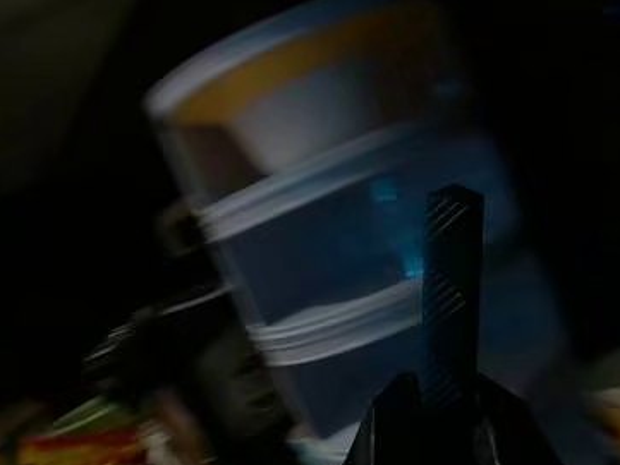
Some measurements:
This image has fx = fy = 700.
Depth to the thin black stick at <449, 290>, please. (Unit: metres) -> 0.093
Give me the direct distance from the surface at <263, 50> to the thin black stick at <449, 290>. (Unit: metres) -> 0.392
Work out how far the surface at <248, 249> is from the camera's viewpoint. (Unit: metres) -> 0.503
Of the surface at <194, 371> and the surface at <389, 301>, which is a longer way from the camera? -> surface at <194, 371>
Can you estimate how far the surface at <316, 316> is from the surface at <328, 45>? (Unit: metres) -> 0.184
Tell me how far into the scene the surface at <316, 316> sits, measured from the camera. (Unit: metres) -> 0.488
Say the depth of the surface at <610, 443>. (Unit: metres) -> 0.482
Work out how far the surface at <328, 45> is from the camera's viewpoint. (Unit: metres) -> 0.463
